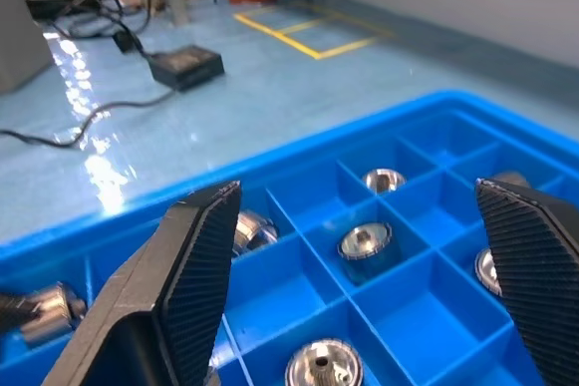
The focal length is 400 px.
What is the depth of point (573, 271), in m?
0.07
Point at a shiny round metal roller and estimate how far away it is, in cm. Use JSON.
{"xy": [326, 363], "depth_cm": 18.1}
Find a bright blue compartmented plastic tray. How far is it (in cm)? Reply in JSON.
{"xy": [424, 325], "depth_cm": 21.1}
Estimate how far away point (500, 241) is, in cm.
9.2
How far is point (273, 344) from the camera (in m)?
0.18
